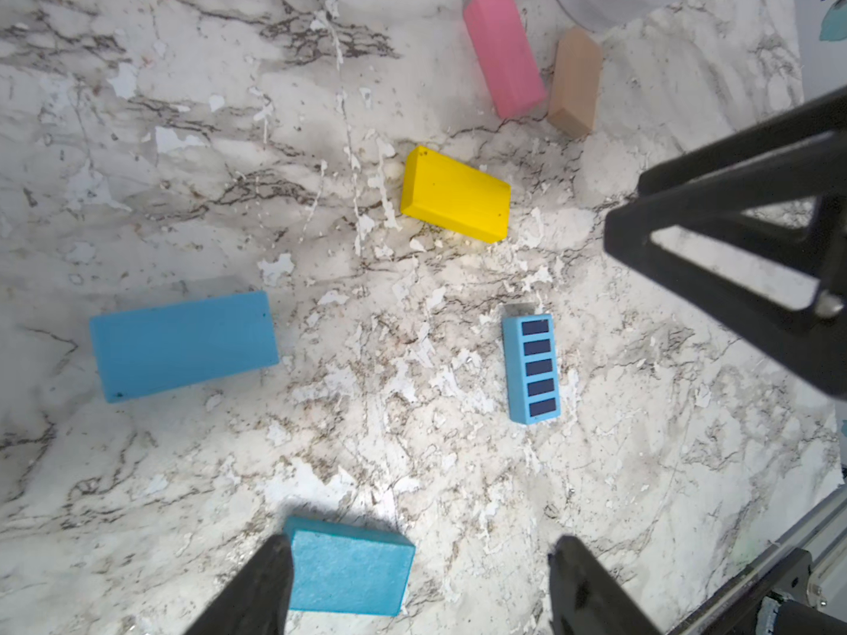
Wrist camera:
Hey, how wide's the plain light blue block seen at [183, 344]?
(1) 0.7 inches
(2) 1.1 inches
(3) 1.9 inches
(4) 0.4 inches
2
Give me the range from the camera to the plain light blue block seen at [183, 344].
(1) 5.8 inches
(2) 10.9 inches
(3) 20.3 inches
1
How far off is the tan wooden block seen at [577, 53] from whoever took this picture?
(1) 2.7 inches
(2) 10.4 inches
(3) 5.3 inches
2
